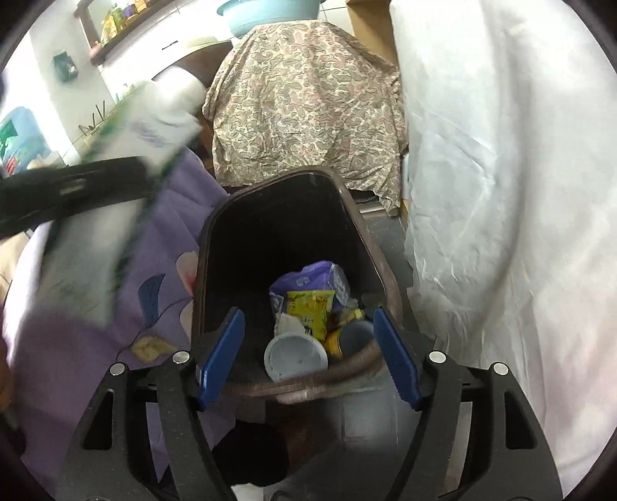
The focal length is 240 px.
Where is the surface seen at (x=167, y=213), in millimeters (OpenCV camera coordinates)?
(-152, -38, 220)

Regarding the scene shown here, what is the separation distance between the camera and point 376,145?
2.119 ft

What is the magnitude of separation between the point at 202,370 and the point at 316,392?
0.440 feet

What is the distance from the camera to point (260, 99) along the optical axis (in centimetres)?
54.0

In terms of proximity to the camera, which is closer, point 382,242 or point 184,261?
point 184,261

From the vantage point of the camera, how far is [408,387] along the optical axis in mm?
64

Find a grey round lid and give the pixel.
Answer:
(295, 357)

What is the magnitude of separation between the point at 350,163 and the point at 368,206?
0.242 metres

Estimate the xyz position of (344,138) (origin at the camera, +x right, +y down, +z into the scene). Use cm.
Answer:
(10.4, -32.3, 63.3)

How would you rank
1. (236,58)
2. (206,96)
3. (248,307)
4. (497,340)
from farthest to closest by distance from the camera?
1. (206,96)
2. (236,58)
3. (248,307)
4. (497,340)

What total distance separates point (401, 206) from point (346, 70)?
1.662 ft

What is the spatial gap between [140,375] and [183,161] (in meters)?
0.317

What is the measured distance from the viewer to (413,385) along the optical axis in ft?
0.202

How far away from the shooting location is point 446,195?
0.306 metres

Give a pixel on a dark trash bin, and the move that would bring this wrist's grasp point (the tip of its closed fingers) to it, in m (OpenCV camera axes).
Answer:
(380, 256), offset (0.066, -0.030, 0.086)

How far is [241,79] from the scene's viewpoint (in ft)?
1.605

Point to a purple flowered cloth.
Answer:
(96, 370)

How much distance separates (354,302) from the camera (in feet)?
1.269

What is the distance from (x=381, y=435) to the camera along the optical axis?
1.617 feet

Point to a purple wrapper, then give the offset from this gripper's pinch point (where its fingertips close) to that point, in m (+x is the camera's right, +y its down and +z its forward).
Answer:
(309, 276), offset (-0.001, 0.012, 0.303)

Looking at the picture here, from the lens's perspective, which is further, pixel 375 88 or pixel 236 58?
pixel 375 88

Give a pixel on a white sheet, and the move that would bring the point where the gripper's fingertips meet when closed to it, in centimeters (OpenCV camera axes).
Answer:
(501, 193), offset (21.1, -9.8, 6.2)

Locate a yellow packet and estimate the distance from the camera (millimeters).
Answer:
[311,306], 398 millimeters
